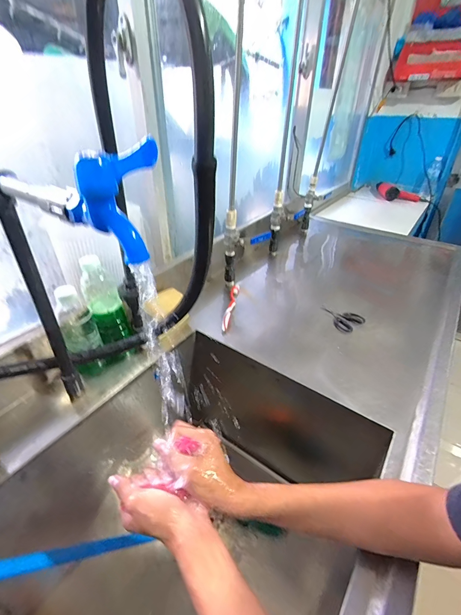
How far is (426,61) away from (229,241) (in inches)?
60.82

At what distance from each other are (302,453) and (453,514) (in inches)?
18.68

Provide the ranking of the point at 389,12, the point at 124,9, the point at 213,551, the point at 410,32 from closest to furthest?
the point at 213,551
the point at 124,9
the point at 389,12
the point at 410,32

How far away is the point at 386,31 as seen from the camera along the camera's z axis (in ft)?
4.679

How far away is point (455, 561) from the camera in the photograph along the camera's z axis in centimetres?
31.5

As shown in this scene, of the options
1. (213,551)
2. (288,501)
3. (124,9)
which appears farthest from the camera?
(124,9)

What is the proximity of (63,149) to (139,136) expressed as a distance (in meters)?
0.162

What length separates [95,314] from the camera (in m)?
0.546

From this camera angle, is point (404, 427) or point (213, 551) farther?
point (404, 427)

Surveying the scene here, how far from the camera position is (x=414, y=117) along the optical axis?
1.619 m

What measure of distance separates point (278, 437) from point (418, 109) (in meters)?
1.862

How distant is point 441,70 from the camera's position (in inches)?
57.37

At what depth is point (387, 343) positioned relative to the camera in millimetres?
670

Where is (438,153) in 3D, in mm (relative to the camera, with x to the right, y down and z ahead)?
(1097, -812, 1603)

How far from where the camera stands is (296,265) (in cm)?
124.8

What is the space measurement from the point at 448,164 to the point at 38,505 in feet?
6.914

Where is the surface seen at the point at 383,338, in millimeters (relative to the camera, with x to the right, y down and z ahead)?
(342, 70, 678)

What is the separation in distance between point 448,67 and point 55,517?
2.253 metres

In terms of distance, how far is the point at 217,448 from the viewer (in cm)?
38.1

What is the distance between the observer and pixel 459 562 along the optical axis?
0.313 m

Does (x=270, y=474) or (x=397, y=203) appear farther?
(x=397, y=203)

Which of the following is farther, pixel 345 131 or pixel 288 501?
pixel 345 131

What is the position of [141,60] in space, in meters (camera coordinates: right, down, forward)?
(-0.172, -0.477, 0.586)
